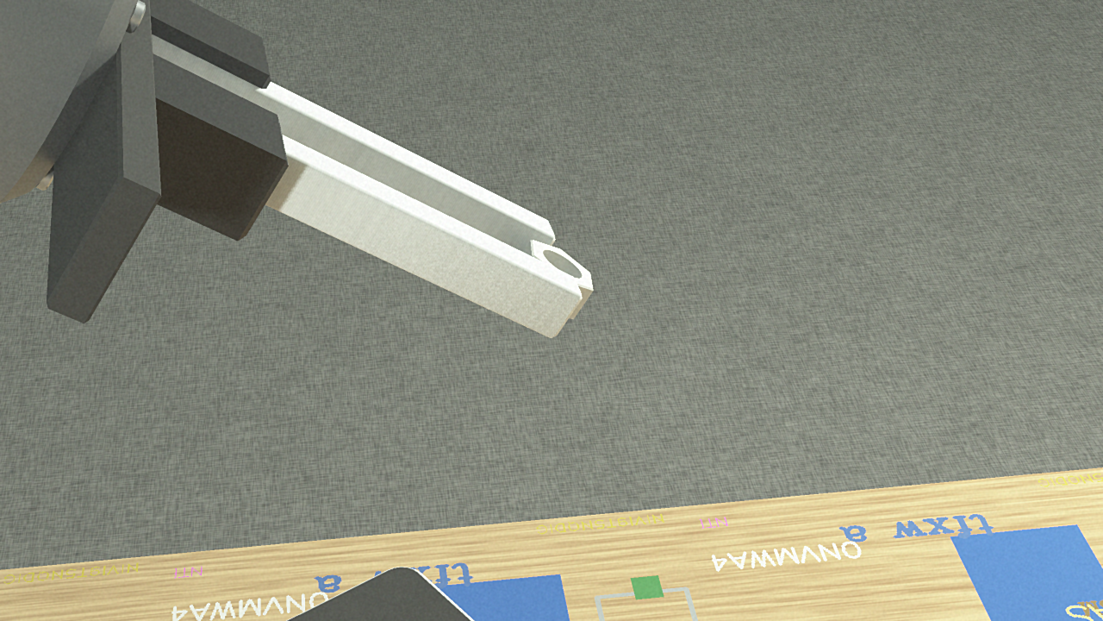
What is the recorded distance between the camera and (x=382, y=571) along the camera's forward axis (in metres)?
0.765

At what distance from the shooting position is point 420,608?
2.408ft

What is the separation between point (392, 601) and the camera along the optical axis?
73.7cm

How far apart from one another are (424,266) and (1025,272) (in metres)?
1.969

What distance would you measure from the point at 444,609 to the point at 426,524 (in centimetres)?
107.5

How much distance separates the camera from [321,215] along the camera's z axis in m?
0.295

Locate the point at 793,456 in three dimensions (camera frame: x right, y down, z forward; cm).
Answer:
(24.8, 15.0, 188.7)

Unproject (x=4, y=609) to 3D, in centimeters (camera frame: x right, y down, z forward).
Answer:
(-22.3, 12.2, 74.8)

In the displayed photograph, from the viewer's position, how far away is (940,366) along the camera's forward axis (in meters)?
2.019

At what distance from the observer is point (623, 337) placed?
81.68 inches

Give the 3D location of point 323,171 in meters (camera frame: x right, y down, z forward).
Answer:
(-0.036, -0.022, 0.292)

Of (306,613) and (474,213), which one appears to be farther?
(306,613)

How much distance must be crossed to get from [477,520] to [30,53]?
61.63 inches

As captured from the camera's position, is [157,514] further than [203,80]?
Yes

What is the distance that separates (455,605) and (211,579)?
10.6 cm

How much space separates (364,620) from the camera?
0.728 meters

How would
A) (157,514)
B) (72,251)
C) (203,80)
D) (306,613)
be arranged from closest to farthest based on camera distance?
1. (72,251)
2. (203,80)
3. (306,613)
4. (157,514)

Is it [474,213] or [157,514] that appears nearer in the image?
[474,213]

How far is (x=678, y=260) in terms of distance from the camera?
2215mm

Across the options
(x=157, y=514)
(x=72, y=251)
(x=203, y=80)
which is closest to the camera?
(x=72, y=251)

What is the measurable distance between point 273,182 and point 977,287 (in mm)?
1954

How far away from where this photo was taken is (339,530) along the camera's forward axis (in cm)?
179.6

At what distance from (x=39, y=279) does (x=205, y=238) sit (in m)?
0.206
